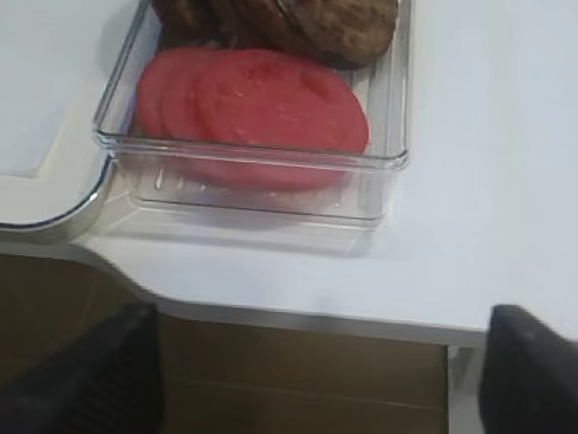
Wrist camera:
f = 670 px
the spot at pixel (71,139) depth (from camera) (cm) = 34.5
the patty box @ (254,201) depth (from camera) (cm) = 31.8
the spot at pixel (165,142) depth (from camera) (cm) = 28.1
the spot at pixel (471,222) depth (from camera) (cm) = 31.5
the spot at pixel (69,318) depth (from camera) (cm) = 116.2
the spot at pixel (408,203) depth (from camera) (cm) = 32.3
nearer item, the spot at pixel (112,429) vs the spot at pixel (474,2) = spot at pixel (112,429)
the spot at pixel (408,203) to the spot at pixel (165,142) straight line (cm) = 11.8
